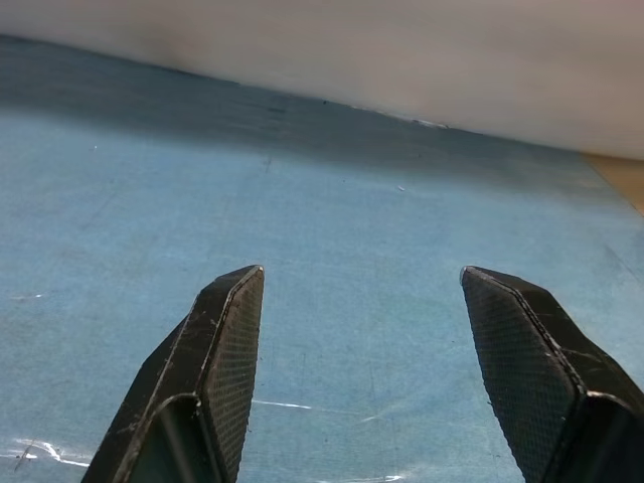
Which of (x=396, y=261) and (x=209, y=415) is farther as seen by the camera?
(x=396, y=261)

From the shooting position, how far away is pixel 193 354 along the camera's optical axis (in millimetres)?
67

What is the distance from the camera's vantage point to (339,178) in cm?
32.6

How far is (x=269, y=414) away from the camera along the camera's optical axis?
157 mm

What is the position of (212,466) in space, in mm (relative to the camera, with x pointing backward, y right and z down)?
(-67, -17, 38)

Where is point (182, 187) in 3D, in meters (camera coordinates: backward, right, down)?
(-0.277, -0.093, -0.038)

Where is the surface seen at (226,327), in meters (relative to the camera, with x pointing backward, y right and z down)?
(-0.074, -0.017, 0.016)

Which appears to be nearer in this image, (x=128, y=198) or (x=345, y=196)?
(x=128, y=198)

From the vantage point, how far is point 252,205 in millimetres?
273

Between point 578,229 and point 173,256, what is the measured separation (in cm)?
31.3

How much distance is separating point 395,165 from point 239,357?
0.31 metres

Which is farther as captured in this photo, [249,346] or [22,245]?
[22,245]

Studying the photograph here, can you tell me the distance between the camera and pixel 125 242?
223 mm

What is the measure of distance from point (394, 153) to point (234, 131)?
15.4cm

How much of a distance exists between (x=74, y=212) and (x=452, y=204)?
0.884 ft

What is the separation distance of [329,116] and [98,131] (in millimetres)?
229

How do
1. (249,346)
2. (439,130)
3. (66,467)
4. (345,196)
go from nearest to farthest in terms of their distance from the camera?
(249,346)
(66,467)
(345,196)
(439,130)

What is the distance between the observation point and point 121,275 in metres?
0.20

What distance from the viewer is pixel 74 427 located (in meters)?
0.14

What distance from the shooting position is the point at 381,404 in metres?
0.17

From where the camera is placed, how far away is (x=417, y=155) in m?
0.39

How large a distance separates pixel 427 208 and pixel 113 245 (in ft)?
0.73

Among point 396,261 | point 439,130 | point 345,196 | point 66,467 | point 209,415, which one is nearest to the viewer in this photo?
point 209,415
